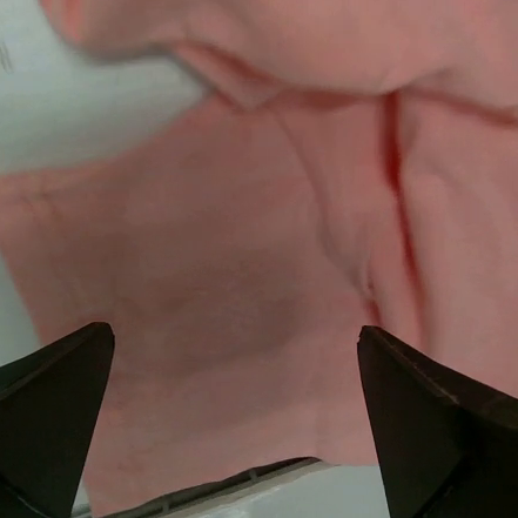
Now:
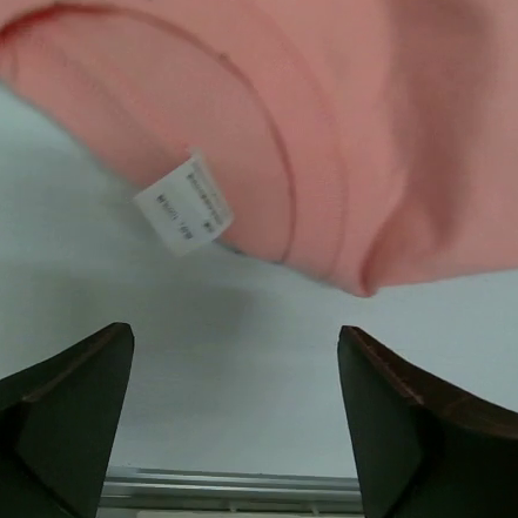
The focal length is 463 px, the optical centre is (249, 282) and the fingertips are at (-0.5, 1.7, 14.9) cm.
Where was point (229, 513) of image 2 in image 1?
[162, 515]
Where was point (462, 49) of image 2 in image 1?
out of view
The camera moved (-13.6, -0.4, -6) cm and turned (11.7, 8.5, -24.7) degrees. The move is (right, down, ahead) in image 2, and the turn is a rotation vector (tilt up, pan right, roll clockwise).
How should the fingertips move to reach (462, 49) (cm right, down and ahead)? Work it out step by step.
In image 1: out of view, so can't triangulate
Estimated depth ≈ 17.9 cm
Right of the camera = (x - centre x) * depth / focal length = (462 - 249) * 17.9 / 463 = 8.2 cm
Down from the camera = (y - centre y) * depth / focal length = (49 - 282) * 17.9 / 463 = -9.0 cm
Offset = (right, down, depth) - fingertips = (8.2, -9.0, 17.9) - (-0.5, 1.7, 14.9) = (8.7, -10.7, 3.0) cm
Is that point where the fingertips would close? no
